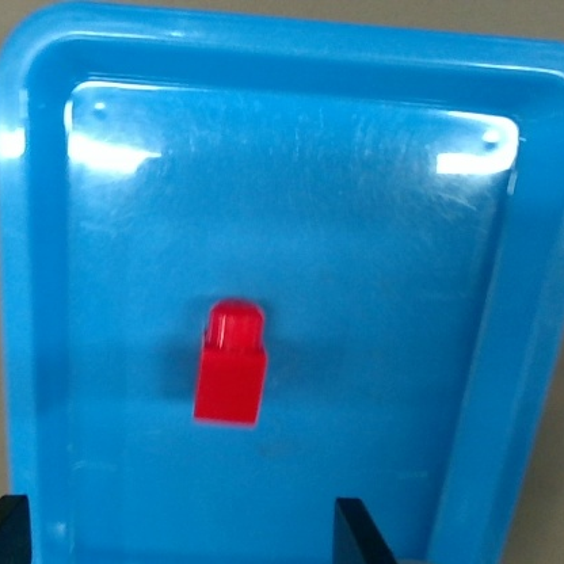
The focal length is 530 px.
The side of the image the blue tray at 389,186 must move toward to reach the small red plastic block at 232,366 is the left.
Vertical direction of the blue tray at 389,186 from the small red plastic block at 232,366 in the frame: up
